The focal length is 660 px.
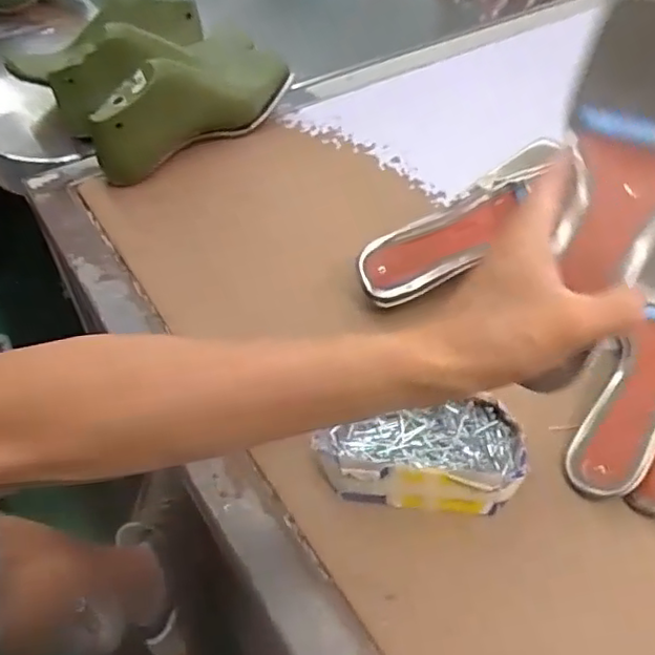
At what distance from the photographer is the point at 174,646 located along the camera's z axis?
709 millimetres

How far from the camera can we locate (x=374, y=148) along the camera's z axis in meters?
0.707

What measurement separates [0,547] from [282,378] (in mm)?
267

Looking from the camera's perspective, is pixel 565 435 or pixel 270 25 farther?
pixel 270 25

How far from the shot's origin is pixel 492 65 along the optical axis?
2.885ft

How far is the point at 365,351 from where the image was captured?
0.319m

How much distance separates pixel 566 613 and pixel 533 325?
0.581 feet

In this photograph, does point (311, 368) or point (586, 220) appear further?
point (586, 220)

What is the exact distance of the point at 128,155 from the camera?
2.116 feet

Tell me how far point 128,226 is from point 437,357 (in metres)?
0.456

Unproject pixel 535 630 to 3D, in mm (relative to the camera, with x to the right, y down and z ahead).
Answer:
(117, 169, 368)

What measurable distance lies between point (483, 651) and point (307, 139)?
53.7 centimetres

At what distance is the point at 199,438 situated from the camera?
323mm

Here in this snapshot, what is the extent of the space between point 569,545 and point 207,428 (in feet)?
0.778

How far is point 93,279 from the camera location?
1.852 feet

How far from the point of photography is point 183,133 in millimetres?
681

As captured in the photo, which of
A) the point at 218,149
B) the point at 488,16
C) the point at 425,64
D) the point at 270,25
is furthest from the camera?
the point at 270,25

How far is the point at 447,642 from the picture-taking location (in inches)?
14.20

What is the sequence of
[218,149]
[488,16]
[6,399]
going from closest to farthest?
[6,399] → [218,149] → [488,16]

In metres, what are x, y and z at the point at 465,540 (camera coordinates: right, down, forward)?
(0.084, 0.129, 0.401)

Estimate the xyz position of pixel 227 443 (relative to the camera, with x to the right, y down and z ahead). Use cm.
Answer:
(-5.1, 5.9, 33.3)

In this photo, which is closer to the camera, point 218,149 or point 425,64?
point 218,149

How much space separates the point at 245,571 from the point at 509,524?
0.165m
